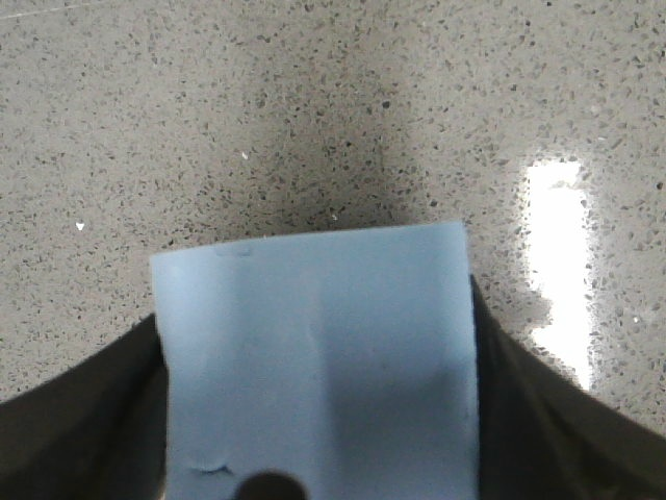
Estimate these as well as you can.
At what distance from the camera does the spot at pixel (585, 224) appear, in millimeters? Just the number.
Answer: 202
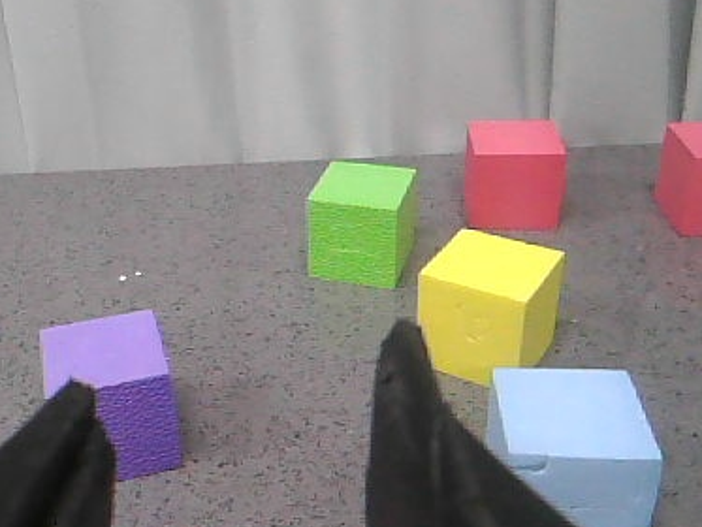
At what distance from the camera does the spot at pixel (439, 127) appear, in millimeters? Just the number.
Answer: 784
